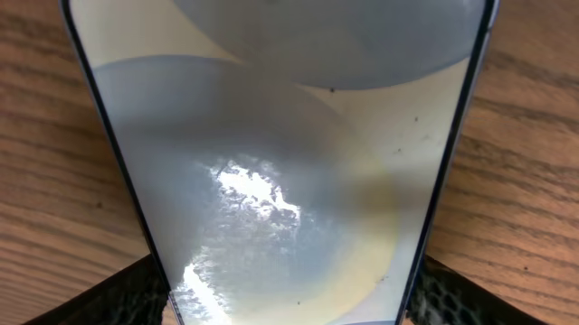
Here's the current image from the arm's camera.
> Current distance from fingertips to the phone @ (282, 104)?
My estimate: 55 millimetres.
